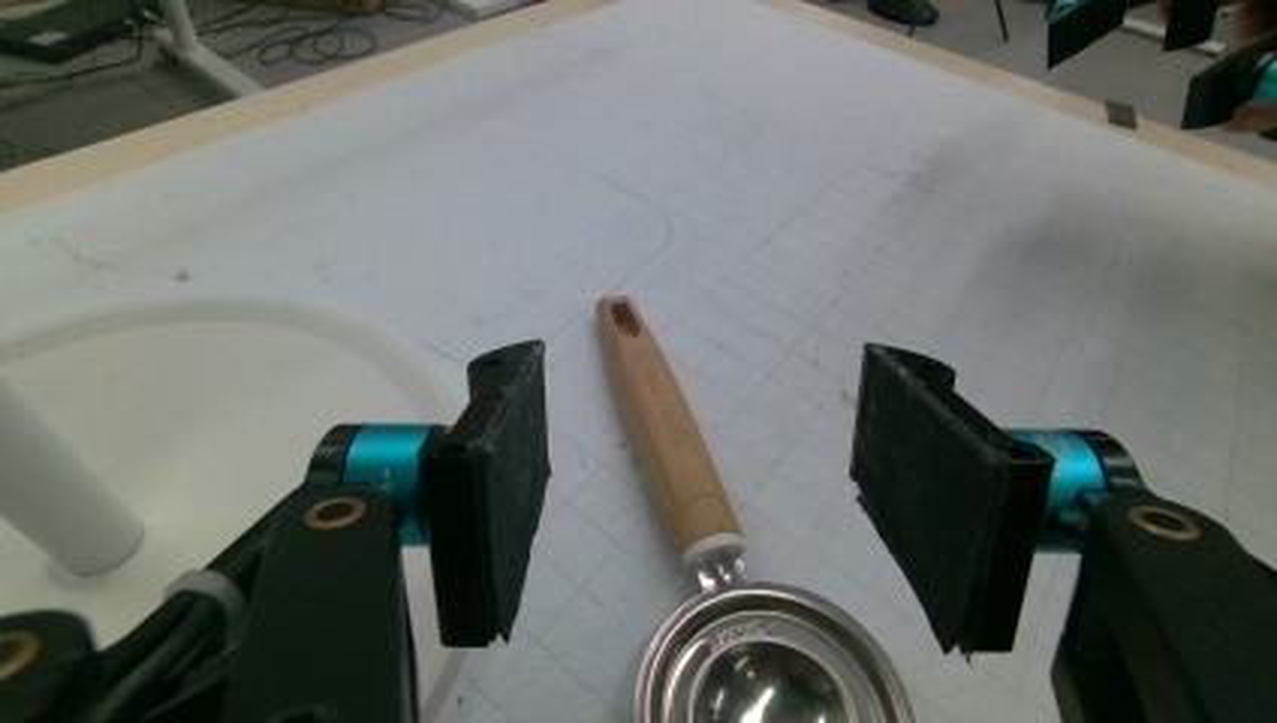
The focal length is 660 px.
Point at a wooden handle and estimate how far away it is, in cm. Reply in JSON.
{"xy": [688, 489], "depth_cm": 20.6}
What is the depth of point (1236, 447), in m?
0.271
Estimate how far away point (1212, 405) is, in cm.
28.7
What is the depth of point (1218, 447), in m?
0.270
